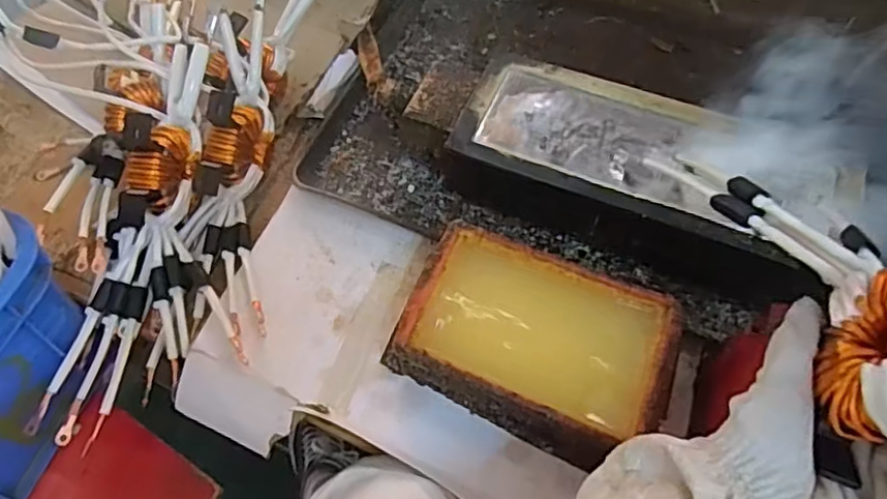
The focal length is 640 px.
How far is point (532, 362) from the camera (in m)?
0.496
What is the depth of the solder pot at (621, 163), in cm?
59.9
